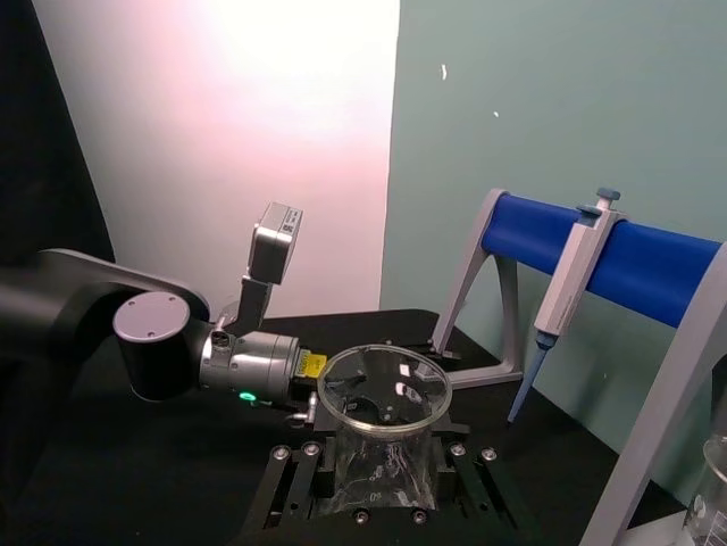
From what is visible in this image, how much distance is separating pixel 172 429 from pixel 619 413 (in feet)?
1.655

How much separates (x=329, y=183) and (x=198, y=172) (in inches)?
11.43

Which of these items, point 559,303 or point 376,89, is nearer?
point 559,303

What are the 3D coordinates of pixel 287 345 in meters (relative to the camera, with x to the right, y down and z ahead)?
(-0.061, 0.060, 0.376)

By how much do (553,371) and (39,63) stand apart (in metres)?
0.887

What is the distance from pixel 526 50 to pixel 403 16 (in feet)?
1.443

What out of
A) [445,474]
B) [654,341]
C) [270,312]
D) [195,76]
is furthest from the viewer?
[270,312]

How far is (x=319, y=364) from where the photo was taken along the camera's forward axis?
0.383 m

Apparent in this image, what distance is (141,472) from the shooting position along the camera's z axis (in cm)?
43.0

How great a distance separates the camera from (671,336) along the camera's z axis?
0.444 metres

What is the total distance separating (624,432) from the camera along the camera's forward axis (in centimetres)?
50.0

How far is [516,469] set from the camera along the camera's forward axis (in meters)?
0.469

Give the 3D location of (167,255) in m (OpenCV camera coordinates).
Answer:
(-0.433, -0.040, 0.999)

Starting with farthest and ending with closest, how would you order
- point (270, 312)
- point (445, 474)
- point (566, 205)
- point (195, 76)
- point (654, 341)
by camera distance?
point (270, 312) > point (195, 76) > point (566, 205) > point (654, 341) > point (445, 474)

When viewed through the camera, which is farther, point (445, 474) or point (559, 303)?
point (559, 303)

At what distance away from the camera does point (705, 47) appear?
40.4 centimetres

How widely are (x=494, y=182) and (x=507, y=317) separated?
0.218 m

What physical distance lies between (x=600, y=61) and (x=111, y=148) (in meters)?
0.868

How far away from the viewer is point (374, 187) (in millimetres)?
1075

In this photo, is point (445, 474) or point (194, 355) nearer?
point (445, 474)

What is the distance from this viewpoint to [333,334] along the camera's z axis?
751mm

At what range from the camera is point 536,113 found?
60.6 centimetres

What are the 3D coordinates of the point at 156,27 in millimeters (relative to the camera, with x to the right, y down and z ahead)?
(-392, -470, 849)
